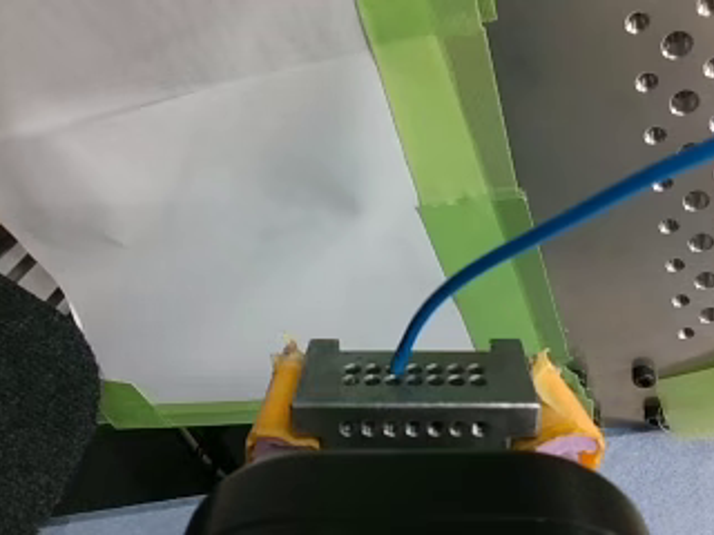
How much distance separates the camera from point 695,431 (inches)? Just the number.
11.8

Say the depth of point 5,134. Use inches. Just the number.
13.2

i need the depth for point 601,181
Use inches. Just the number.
9.4

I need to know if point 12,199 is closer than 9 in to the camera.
no

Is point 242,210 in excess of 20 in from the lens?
no

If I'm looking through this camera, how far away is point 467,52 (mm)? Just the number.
219

